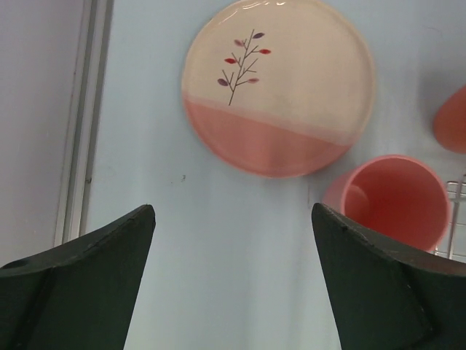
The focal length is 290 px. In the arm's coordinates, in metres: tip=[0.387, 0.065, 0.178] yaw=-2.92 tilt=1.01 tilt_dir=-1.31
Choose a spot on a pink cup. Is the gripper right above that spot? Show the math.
Pink cup: pixel (392, 195)
Where the gripper would land: (243, 212)
Error right in the image ~ 0.140 m
Error up in the image ~ 0.015 m
Image right, in the arm's axes = (cos(yaw), sin(yaw)) = (cos(-2.92), sin(-2.92)) = (-0.976, -0.220)
Image up, in the arm's axes = (-sin(yaw), cos(yaw)) = (0.220, -0.976)
Move = error right * image right + error up * image up = 0.140 * (-0.976, -0.220) + 0.015 * (0.220, -0.976) = (-0.133, -0.045) m
Goal = tip + move = (0.387, 0.065) + (-0.133, -0.045) = (0.254, 0.020) m
Distance to move = sqrt((-0.133)**2 + (-0.045)**2) = 0.140 m
Lined up (within 0.02 m)? 0.140 >= 0.02, so no
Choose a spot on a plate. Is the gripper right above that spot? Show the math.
Plate: pixel (279, 82)
Where the gripper would land: (243, 212)
Error right in the image ~ 0.042 m
Error up in the image ~ 0.143 m
Image right, in the arm's axes = (cos(yaw), sin(yaw)) = (cos(-2.92), sin(-2.92)) = (-0.976, -0.220)
Image up, in the arm's axes = (-sin(yaw), cos(yaw)) = (0.220, -0.976)
Move = error right * image right + error up * image up = 0.042 * (-0.976, -0.220) + 0.143 * (0.220, -0.976) = (-0.010, -0.149) m
Goal = tip + move = (0.387, 0.065) + (-0.010, -0.149) = (0.377, -0.084) m
Distance to move = sqrt((-0.010)**2 + (-0.149)**2) = 0.149 m
Lined up (within 0.02 m)? 0.149 >= 0.02, so no
